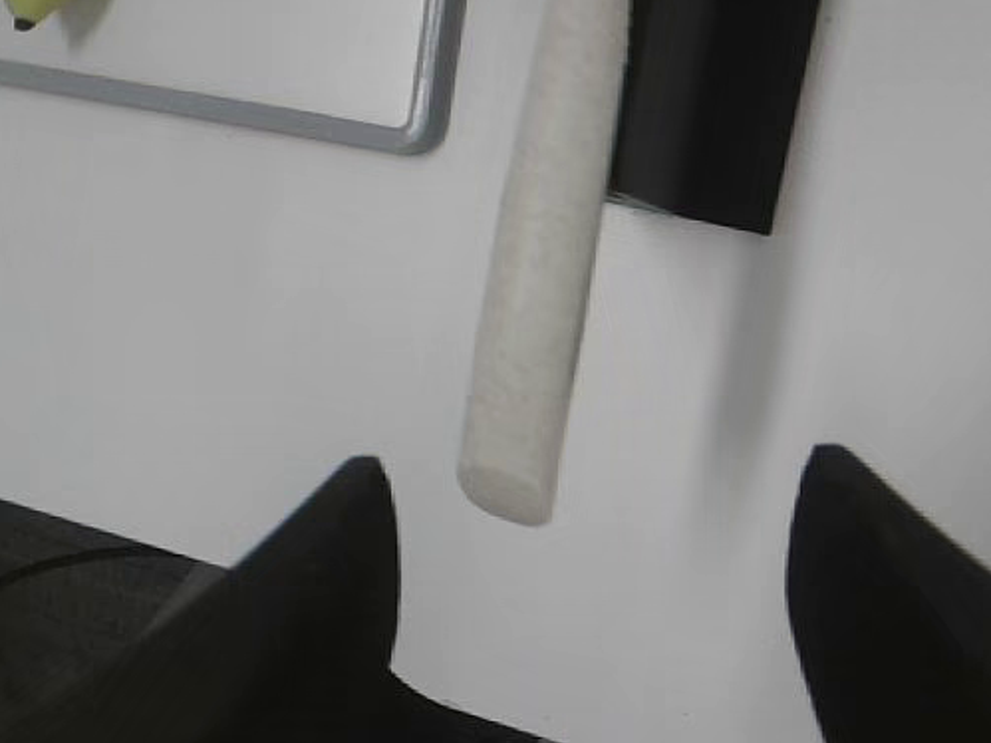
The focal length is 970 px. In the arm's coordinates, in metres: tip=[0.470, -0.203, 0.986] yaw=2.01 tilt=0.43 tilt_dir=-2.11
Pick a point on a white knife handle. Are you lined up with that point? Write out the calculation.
White knife handle: pixel (555, 185)
Where the gripper would land: (740, 360)
Gap right in the picture ≈ -0.023 m
Gap up in the picture ≈ 0.047 m
Picture right, in the arm's axes = (cos(yaw), sin(yaw)) = (cos(2.01), sin(2.01)) = (-0.425, 0.905)
Picture up, in the arm's axes = (-sin(yaw), cos(yaw)) = (-0.905, -0.425)
Move = gap right × picture right + gap up × picture up = -0.023 × (-0.425, 0.905) + 0.047 × (-0.905, -0.425) = (-0.033, -0.041) m
Goal = tip + move = (0.470, -0.203) + (-0.033, -0.041) = (0.437, -0.244) m
Length of the move = √((-0.033)² + (-0.041)²) = 0.053 m
Lined up (within 0.02 m)? 0.053 ≥ 0.02, so no
